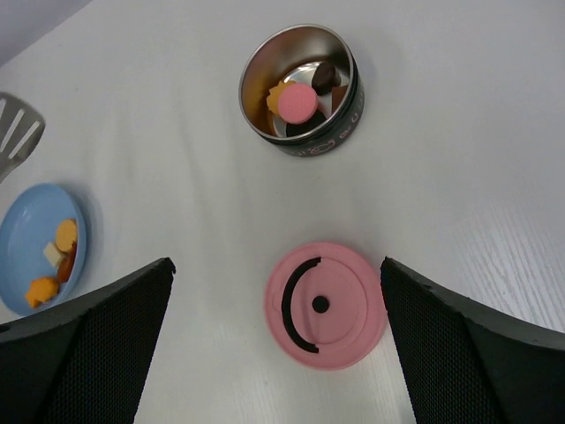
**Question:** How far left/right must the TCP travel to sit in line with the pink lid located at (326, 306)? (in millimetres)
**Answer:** Approximately 46 millimetres right.

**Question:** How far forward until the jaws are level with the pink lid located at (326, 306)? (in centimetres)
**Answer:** Close to 6.6 centimetres.

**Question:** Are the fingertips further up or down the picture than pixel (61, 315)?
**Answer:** The fingertips are further up in the picture.

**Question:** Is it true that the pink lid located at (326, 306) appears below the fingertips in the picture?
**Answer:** Yes.

